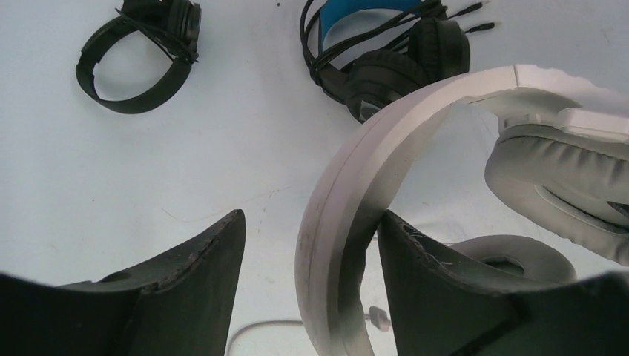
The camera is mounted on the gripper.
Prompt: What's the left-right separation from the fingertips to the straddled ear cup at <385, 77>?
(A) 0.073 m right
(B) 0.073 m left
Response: A

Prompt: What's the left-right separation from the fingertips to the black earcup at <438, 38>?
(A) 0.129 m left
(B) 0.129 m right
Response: B

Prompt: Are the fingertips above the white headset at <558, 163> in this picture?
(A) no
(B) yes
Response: A

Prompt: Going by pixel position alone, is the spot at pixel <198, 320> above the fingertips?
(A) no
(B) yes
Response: A

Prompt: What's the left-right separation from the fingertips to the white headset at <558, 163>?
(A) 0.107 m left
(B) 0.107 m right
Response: B

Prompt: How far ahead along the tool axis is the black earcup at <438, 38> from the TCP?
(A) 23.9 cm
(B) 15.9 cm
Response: A

